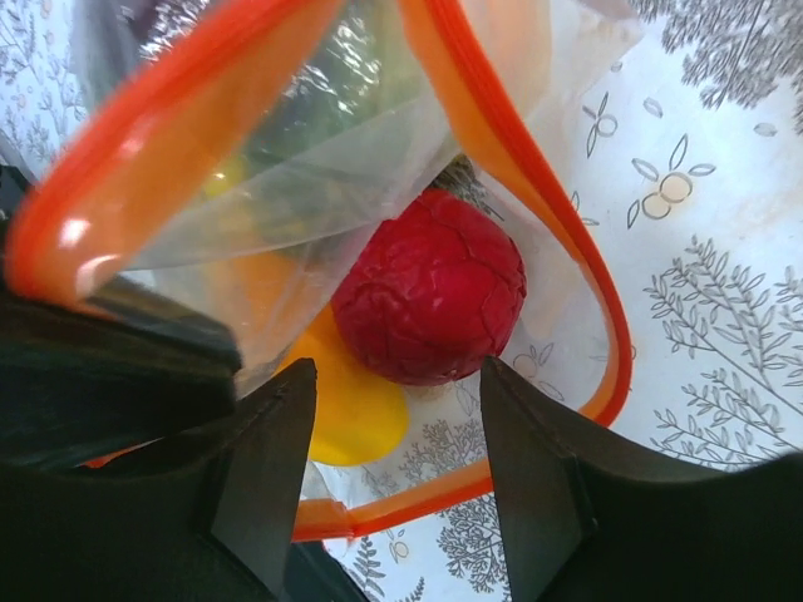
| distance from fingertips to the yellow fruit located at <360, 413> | 4.7cm |
